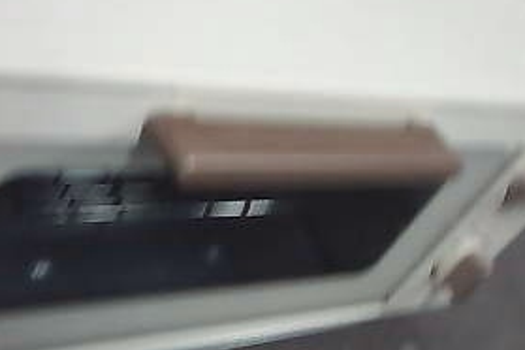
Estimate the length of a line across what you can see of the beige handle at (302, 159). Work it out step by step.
Physical span ≈ 2.4 cm
Edge pixels: (302, 125), (302, 187)
Span in pixels = 187 - 125 = 62 px
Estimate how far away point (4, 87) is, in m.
0.25
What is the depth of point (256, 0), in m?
0.34
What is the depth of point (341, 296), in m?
0.49
